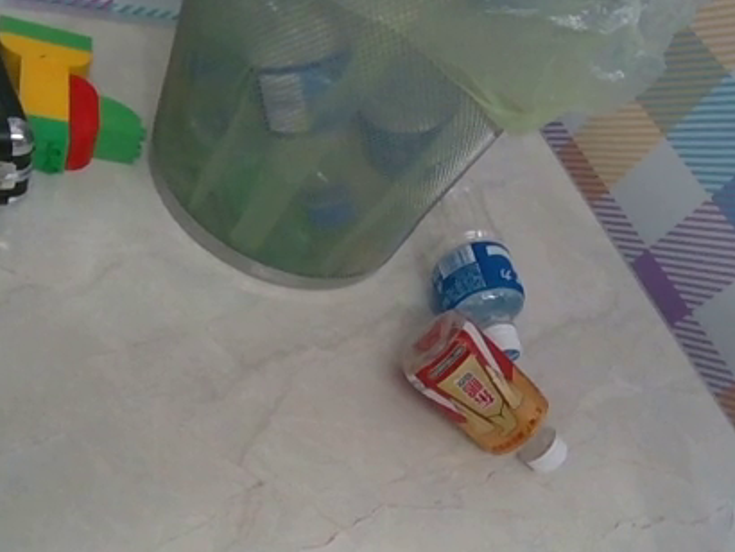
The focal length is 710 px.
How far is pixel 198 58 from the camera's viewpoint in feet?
1.416

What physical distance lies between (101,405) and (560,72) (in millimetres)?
304

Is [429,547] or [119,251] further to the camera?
[119,251]

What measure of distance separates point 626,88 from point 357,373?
0.248 metres

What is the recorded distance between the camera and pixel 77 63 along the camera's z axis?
508mm

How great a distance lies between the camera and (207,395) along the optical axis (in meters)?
0.431

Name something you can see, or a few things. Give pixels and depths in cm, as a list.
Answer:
- bin [300,158]: 42.3 cm
- blue-labelled bottle [477,282]: 53.0 cm
- red label [481,388]: 46.7 cm

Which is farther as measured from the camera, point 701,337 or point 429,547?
point 701,337

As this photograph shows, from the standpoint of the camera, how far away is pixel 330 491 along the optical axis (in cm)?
42.9

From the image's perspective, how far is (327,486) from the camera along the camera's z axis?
430 mm

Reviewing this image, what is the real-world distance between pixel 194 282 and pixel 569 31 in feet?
0.919

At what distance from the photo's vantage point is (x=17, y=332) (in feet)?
1.308

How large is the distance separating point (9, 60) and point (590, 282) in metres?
0.537

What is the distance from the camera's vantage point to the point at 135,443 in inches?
15.37

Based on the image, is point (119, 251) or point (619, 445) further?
point (619, 445)

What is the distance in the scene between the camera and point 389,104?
15.30 inches

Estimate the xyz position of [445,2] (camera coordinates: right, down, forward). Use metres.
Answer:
(0.035, -0.123, 0.331)

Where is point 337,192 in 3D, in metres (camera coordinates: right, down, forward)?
(-0.019, -0.051, 0.442)
